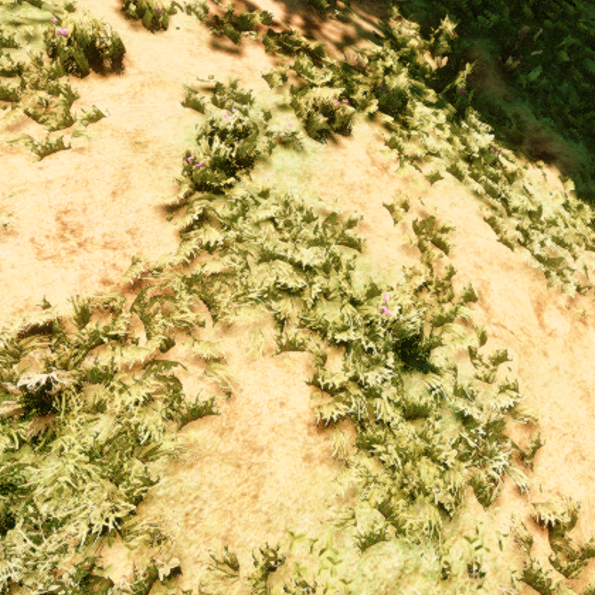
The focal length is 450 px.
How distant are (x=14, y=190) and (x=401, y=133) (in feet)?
13.5

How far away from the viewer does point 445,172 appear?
5412 millimetres

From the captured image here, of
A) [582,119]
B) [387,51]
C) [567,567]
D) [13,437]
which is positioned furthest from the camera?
[582,119]

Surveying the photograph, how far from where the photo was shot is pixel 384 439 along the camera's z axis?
3.61 metres

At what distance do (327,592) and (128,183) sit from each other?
3.43 metres

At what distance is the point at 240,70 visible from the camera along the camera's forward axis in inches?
201

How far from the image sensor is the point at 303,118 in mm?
5006

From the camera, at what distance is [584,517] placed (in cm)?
392

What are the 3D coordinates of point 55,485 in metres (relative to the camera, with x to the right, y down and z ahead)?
(-1.42, 1.09, 3.00)

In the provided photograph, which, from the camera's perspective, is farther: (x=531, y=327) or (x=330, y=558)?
(x=531, y=327)

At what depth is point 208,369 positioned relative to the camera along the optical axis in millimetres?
3496

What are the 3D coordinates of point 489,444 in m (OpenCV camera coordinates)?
(1.62, 1.20, 3.87)

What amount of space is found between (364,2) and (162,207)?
5351 millimetres

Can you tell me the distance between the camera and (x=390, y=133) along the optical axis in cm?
543

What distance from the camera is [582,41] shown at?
7.68 meters

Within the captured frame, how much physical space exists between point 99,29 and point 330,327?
394 centimetres

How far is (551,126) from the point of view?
6.70 metres

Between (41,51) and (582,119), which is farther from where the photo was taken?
(582,119)

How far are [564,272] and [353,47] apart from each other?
13.4ft

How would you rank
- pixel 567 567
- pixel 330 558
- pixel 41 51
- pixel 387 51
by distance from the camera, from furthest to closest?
pixel 387 51 → pixel 41 51 → pixel 567 567 → pixel 330 558

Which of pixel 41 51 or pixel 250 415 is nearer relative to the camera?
pixel 250 415

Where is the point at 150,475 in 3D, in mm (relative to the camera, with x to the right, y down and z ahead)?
(-915, 1098, 3144)

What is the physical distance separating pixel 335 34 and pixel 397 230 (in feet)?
11.4
